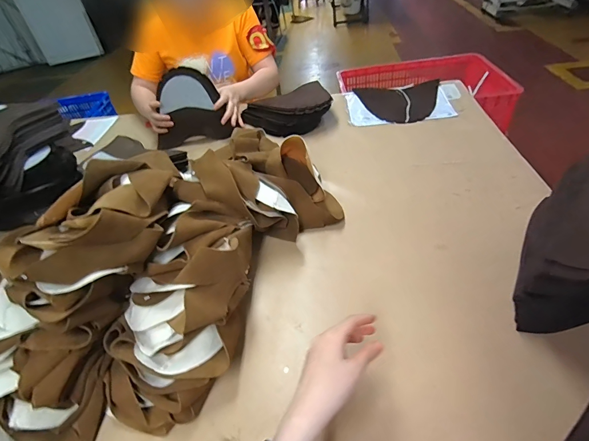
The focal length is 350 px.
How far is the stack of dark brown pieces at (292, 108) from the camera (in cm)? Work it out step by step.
Endpoints: (244, 123), (329, 94)
Actual span ≈ 26.5 cm
Apparent span = sqrt((329 - 244)^2 + (123 - 94)^2) = 90 px
Depth = focal length * actual span / apparent span = 350 * 26.5 / 90 = 103.1 cm
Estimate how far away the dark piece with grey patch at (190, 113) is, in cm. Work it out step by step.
Endpoints: (180, 66), (180, 146)
Actual span ≈ 21.9 cm
Apparent span = 146 - 66 = 80 px
Depth = focal length * actual span / apparent span = 350 * 21.9 / 80 = 95.8 cm
